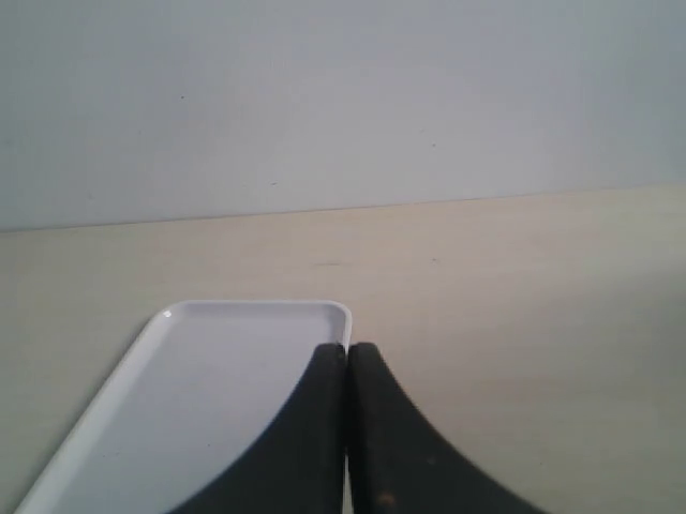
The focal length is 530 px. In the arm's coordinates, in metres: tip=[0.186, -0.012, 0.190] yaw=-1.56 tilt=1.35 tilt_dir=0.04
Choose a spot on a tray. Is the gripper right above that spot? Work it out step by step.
Tray: at (215, 375)
Where the gripper would land: below the picture
Error right in the picture: about -0.128 m
Error up in the picture: about 0.227 m
Picture right, in the arm's axes = (cos(yaw), sin(yaw)) = (cos(-1.56), sin(-1.56)) = (0.011, -1.000)
Picture up, in the arm's axes = (-sin(yaw), cos(yaw)) = (1.000, 0.011)
Move = error right * picture right + error up * picture up = -0.128 * (0.011, -1.000) + 0.227 * (1.000, 0.011) = (0.226, 0.130) m
Target = tip + move = (0.186, -0.012) + (0.226, 0.130) = (0.412, 0.118) m
Length of the move = sqrt(0.226^2 + 0.130^2) = 0.261 m
Lined up (within 0.02 m)? 0.261 >= 0.02, so no
